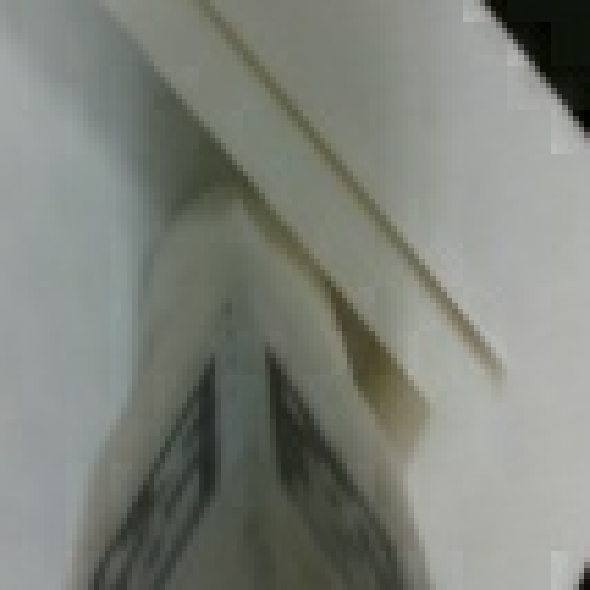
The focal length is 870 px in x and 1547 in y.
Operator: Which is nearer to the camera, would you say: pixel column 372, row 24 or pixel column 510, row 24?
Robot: Pixel column 372, row 24
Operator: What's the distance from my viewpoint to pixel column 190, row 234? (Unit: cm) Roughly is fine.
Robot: 13 cm
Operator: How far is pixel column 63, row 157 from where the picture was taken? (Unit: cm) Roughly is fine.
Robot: 14 cm
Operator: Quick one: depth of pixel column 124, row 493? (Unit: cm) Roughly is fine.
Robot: 9 cm
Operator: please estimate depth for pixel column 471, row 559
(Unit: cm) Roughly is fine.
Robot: 13 cm
